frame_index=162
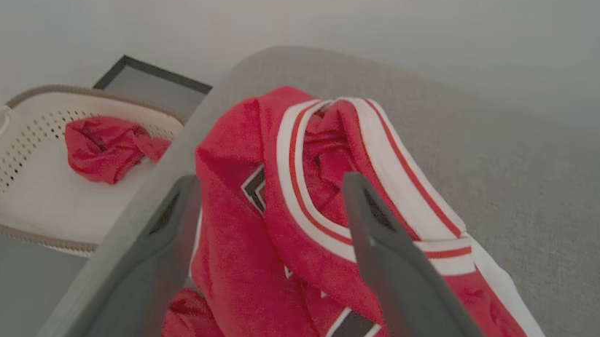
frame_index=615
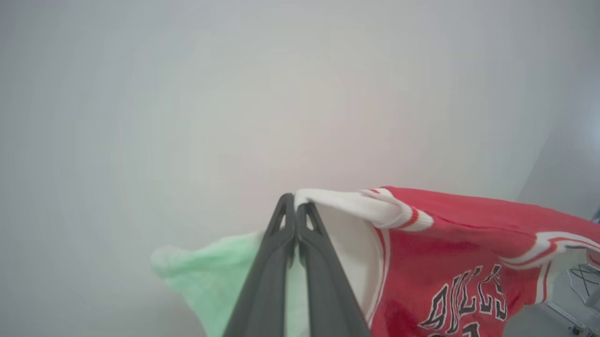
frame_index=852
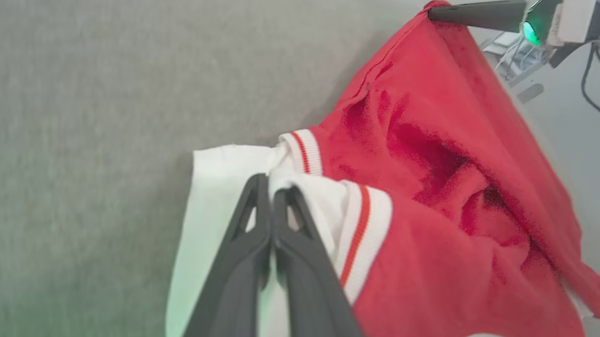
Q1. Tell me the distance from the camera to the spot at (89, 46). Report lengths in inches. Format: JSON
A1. {"estimate_in": 6.6}

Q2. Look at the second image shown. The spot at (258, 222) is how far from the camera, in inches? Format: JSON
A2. {"estimate_in": 9.3}

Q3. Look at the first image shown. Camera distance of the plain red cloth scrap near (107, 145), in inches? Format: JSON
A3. {"estimate_in": 22.0}

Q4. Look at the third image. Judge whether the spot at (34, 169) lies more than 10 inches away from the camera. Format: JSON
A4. {"estimate": false}

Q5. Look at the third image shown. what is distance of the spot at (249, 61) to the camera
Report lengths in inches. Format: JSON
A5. {"estimate_in": 9.0}

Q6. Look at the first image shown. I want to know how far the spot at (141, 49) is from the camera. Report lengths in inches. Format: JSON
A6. {"estimate_in": 27.8}

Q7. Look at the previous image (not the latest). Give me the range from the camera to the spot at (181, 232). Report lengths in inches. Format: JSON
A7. {"estimate_in": 8.9}

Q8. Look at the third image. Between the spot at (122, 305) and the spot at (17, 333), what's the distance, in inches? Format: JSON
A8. {"estimate_in": 1.2}

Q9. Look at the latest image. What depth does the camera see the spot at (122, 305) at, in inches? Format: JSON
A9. {"estimate_in": 5.0}

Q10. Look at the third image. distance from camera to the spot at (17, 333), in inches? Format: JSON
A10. {"estimate_in": 4.3}

